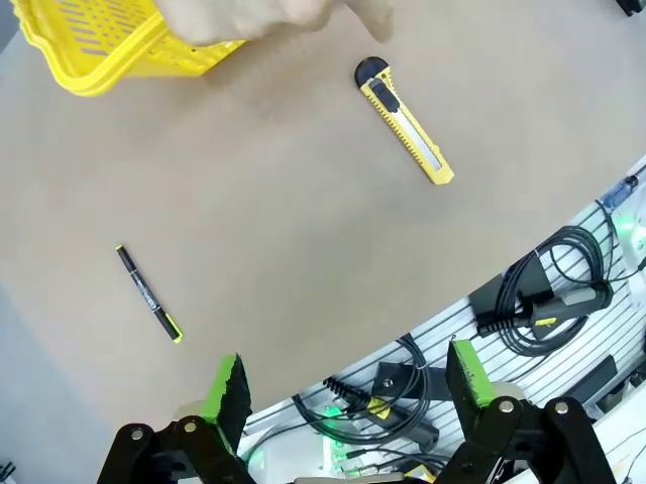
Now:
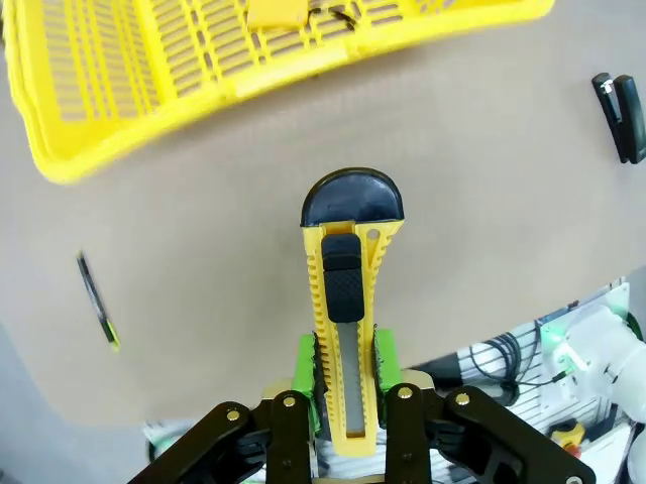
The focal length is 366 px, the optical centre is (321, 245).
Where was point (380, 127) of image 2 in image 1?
[399, 24]
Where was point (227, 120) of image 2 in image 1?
[247, 57]
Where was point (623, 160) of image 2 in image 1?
[628, 13]
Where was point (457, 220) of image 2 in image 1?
[504, 96]
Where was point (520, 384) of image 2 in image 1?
[610, 282]
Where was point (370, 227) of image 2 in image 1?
moved
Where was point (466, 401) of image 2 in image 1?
on the gripper
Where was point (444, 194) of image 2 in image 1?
[482, 73]
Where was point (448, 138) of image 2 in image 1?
[467, 21]
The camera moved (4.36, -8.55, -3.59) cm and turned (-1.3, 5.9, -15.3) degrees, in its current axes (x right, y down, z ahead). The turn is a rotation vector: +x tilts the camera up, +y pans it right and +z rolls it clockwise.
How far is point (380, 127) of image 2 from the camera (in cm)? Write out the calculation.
Same point in image 1: (399, 24)
Lens distortion: too large to triangulate
Depth ≈ 35.9 cm
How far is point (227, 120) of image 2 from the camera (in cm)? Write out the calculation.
Same point in image 1: (247, 57)
Lens distortion: too large to triangulate
Depth ≈ 35.7 cm
